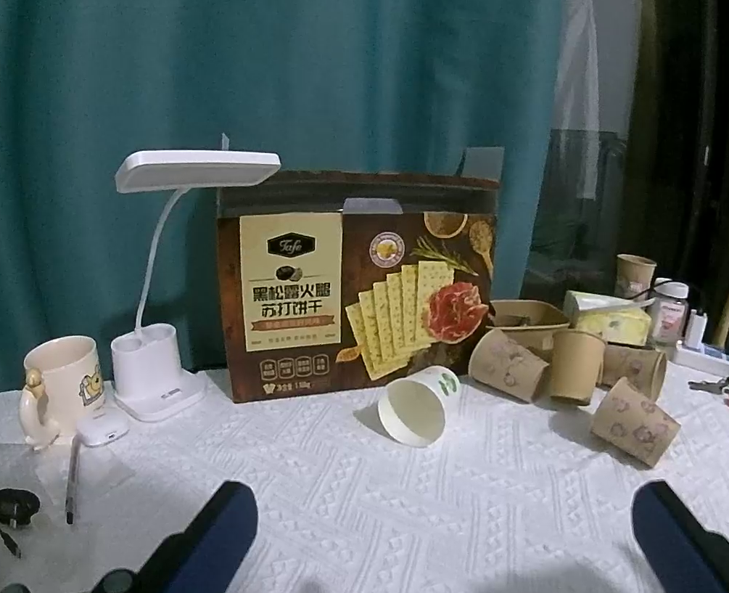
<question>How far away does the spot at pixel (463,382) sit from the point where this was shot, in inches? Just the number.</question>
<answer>21.8</answer>
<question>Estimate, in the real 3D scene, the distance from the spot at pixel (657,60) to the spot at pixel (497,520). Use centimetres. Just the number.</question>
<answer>138.5</answer>
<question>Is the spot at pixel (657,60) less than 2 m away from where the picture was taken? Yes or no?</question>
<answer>yes</answer>
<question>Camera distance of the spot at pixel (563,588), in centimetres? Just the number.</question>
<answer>24.4</answer>
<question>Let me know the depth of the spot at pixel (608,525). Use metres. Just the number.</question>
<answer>0.298</answer>
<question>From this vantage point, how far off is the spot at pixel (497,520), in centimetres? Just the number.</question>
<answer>32.0</answer>
